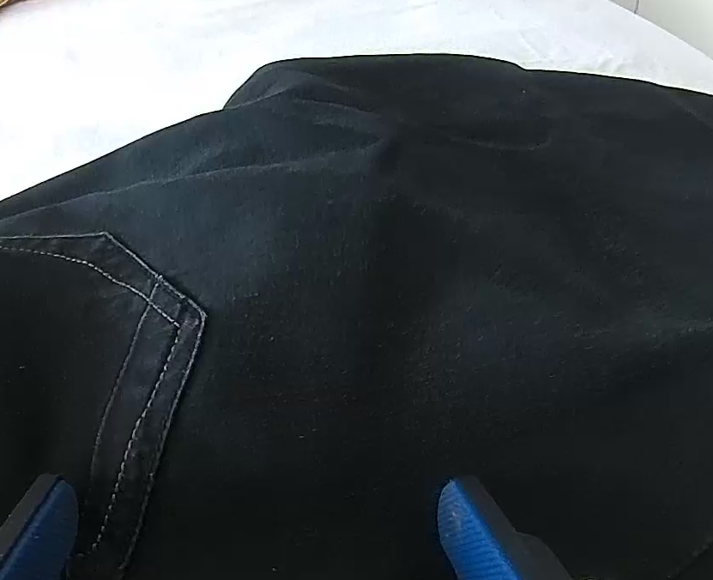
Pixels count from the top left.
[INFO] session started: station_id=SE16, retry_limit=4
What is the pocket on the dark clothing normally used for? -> Carrying small personal items
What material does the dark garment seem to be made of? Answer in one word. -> Denim
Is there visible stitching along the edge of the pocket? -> Yes, there is a line of pale stitching along the pocket's edge.
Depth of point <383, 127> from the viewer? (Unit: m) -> 0.192 m
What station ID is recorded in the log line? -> The station ID recorded is SE16.
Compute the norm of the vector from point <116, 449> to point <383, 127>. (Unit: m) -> 0.143 m
